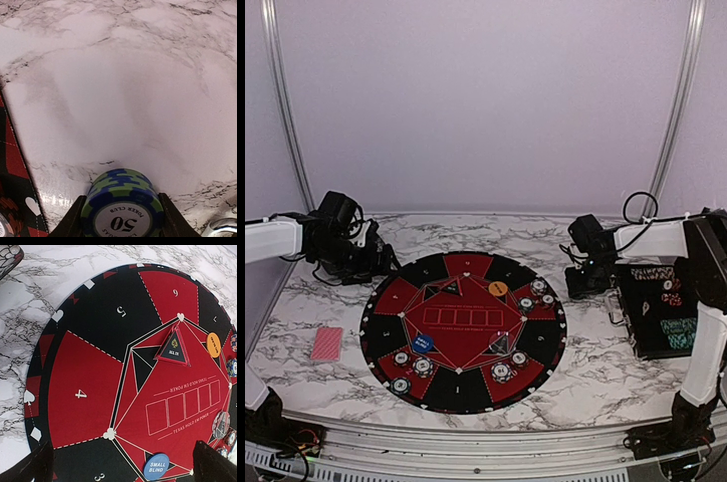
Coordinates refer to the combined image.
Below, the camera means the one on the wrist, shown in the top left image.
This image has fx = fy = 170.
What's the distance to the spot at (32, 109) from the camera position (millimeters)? 88 millimeters
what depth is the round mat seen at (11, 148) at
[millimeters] 87 millimeters
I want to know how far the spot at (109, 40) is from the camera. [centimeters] 8.6 centimeters
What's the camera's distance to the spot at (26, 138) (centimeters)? 9.0 centimeters
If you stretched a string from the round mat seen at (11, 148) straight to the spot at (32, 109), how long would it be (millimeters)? 28 millimeters
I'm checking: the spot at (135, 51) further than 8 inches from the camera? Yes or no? no
